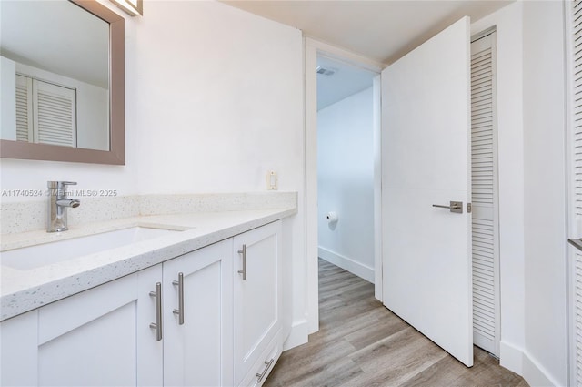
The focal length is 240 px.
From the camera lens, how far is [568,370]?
1.08 m

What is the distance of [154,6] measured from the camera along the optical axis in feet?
4.06

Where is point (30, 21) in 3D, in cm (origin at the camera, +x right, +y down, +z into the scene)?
(-99, -65, 90)

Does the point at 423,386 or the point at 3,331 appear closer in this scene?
the point at 3,331

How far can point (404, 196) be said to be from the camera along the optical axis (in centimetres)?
184

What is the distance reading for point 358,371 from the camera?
1.38 metres

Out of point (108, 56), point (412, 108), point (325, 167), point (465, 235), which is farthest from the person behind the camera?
point (325, 167)

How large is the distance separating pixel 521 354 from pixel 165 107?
2.42 metres

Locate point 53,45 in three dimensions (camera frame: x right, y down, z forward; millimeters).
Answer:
(-969, -600, 963)

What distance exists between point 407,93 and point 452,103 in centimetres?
40

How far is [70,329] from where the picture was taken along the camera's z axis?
454 millimetres

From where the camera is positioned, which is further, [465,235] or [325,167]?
[325,167]

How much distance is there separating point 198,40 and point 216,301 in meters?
1.40

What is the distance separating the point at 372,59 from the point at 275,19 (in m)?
0.95

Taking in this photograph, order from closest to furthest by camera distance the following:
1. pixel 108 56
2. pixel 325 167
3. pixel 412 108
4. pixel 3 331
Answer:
pixel 3 331, pixel 108 56, pixel 412 108, pixel 325 167

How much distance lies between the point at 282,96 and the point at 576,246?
5.34 ft

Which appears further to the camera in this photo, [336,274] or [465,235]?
[336,274]

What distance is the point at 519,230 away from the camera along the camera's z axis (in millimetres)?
1365

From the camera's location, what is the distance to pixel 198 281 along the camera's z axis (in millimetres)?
762

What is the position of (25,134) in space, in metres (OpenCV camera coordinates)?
(-0.96, -0.21, 0.86)

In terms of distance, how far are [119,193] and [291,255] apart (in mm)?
1037

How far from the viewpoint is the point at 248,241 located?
40.5 inches

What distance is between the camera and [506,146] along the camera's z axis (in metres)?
1.41
